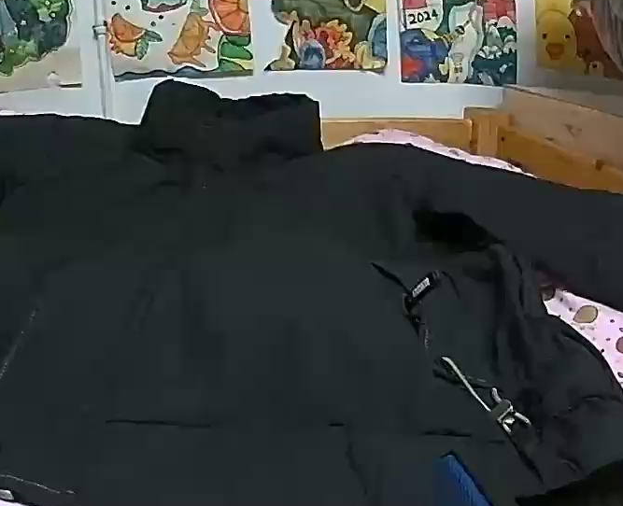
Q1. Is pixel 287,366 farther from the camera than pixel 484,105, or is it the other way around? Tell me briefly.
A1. Pixel 484,105 is further away.

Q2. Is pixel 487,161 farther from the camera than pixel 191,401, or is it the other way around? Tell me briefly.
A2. Pixel 487,161 is further away.

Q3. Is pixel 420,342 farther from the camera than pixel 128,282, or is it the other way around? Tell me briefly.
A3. Pixel 128,282 is further away.

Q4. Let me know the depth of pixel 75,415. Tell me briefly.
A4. About 21.1 centimeters.

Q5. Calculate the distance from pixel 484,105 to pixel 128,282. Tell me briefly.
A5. 97.6 centimeters

